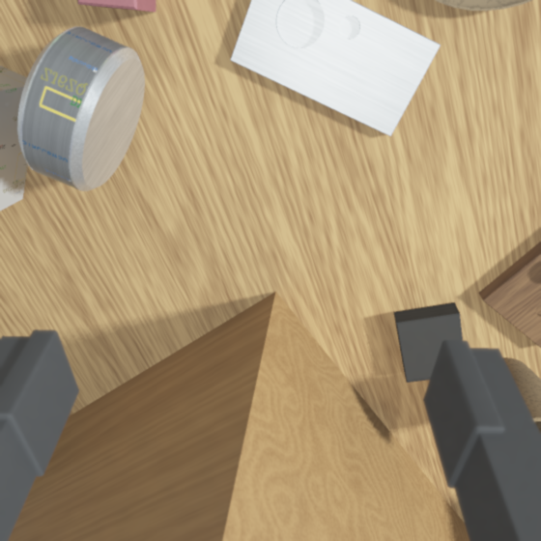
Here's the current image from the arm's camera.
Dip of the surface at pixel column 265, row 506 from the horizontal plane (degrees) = 90
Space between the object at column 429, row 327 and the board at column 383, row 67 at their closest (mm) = 130
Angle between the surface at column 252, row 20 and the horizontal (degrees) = 0
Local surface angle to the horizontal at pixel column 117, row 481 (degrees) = 90
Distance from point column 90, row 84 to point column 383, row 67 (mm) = 162
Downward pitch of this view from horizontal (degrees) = 63
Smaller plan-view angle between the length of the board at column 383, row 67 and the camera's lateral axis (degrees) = 23
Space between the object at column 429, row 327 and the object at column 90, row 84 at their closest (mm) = 219
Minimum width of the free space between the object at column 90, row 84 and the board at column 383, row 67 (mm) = 51
